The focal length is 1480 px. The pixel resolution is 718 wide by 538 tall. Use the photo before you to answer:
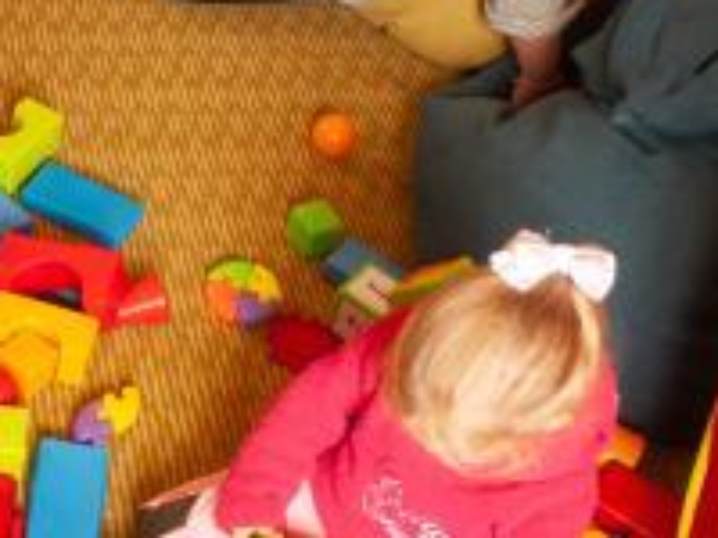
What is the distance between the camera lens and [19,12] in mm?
1653

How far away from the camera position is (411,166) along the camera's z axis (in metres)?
1.64

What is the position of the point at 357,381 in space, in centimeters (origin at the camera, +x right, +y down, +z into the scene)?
(0, 8, 108)

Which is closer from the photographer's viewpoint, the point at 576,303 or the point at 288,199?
the point at 576,303

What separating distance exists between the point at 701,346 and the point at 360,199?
40 cm

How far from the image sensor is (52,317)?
133 centimetres

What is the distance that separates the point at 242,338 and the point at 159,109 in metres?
0.32

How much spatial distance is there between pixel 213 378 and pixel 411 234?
11.6 inches

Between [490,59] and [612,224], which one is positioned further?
[490,59]

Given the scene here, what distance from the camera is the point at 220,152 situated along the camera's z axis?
5.21 feet

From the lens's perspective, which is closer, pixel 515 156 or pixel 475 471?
pixel 475 471

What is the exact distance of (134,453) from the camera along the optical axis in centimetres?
133

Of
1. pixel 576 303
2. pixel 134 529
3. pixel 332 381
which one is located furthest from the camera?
pixel 134 529

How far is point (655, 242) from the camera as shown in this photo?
1375 mm

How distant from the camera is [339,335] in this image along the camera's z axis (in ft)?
4.71

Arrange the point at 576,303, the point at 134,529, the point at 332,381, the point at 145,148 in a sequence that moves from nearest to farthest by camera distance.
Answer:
1. the point at 576,303
2. the point at 332,381
3. the point at 134,529
4. the point at 145,148

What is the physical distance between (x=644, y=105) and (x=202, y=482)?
543mm

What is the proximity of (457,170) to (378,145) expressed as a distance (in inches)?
7.2

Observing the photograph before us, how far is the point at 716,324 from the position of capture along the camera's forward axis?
1.37m

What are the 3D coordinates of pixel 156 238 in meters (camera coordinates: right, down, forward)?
(-0.21, -0.03, 1.50)

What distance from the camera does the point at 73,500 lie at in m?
1.24

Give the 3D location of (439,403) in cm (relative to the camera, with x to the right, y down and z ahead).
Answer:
(5, 8, 91)

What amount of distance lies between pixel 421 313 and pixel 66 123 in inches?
29.6
